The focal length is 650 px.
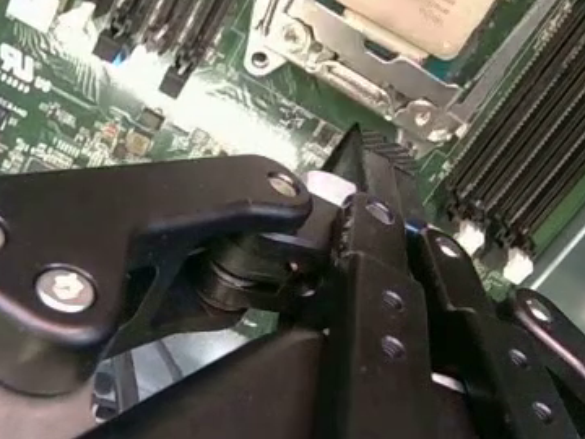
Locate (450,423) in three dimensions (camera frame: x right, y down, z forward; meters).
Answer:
(0.022, 0.028, 0.088)

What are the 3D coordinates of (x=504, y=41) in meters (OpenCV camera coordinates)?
(0.065, -0.054, 0.191)

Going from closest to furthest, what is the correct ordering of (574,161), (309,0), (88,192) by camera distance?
1. (88,192)
2. (309,0)
3. (574,161)

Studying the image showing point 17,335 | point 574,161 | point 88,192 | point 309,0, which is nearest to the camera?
point 17,335

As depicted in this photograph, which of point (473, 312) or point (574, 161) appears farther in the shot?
point (574, 161)

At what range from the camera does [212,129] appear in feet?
0.693

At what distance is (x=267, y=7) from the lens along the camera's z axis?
191 millimetres

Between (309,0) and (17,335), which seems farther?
(309,0)

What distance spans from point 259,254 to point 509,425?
0.166 feet

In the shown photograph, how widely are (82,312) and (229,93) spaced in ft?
0.469

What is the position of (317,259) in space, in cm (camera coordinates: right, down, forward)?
(0.5, 0.7, 11.9)

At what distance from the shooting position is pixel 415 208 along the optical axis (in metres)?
0.149

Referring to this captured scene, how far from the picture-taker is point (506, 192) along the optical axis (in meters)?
0.213

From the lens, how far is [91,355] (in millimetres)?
72

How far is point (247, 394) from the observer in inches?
3.04

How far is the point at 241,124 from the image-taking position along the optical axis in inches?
8.27

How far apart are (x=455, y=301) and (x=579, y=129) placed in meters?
0.118

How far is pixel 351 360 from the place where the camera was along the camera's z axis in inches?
3.13

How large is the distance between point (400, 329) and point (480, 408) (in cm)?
1.6

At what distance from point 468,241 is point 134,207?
13.9cm

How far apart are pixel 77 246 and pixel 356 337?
0.037 meters

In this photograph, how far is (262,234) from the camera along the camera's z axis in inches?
4.39

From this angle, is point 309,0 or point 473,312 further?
point 309,0
